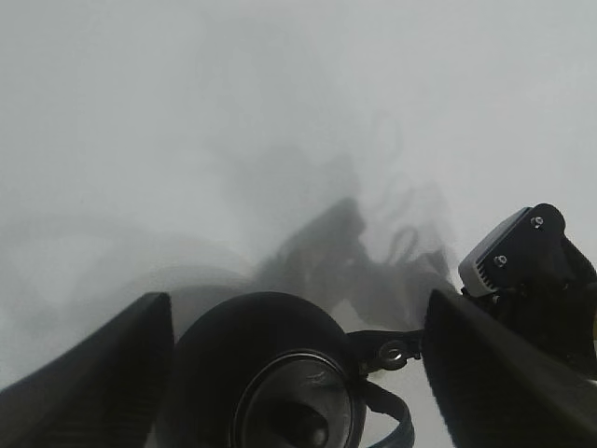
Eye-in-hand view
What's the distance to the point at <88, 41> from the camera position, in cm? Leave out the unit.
31.8
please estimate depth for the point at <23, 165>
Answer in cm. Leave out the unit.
29.2
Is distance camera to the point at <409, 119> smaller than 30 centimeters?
No
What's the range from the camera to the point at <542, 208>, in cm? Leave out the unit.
29.1
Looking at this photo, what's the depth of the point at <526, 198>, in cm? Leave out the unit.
51.6
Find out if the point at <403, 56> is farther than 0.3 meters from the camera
Yes
